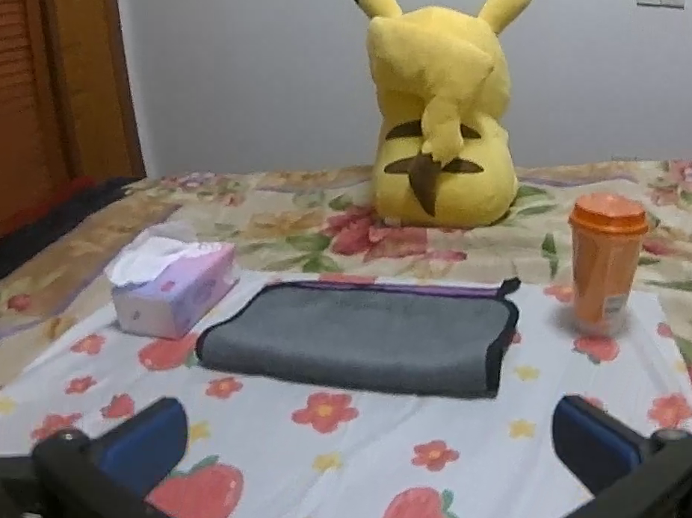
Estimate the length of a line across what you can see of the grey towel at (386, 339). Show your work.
True span ≈ 31.3 cm
Edges: (198, 340), (510, 339)
Span in the image = √((510 - 198)² + (340 - 339)²) = 312 px
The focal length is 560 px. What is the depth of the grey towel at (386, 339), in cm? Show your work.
Distance = focal length × true span / span in the image = 560 × 31.3 / 312 = 56.2 cm
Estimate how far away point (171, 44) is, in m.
1.925
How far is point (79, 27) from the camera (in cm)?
167.2
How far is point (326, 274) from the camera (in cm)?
72.7
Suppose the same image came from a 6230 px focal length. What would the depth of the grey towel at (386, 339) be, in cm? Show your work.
Distance = focal length × true span / span in the image = 6230 × 31.3 / 312 = 625.0 cm
